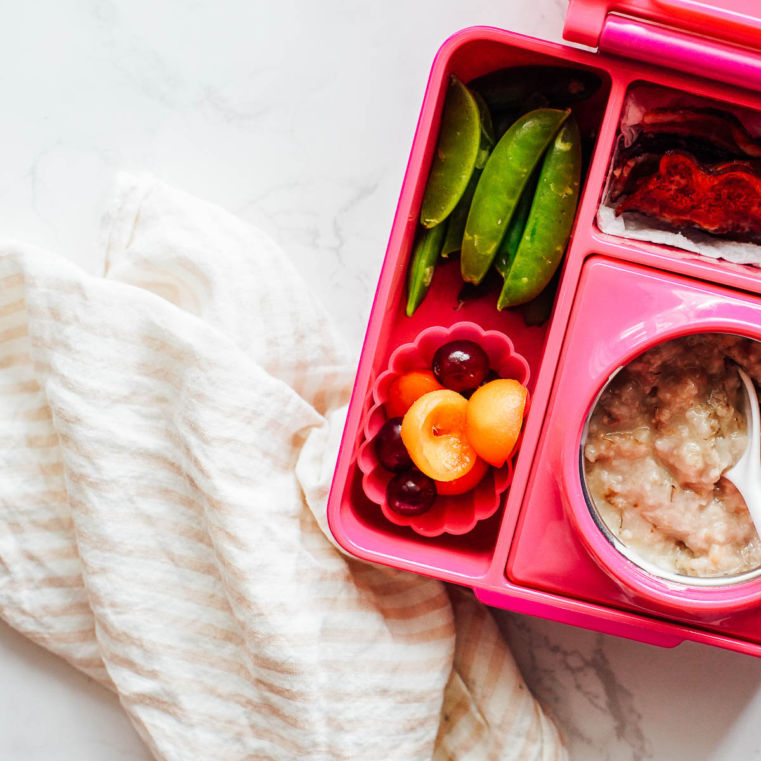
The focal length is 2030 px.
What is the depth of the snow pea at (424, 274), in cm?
72.8
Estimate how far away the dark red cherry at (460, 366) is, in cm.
71.3
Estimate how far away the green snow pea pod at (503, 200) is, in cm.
71.9
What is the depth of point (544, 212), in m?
0.719
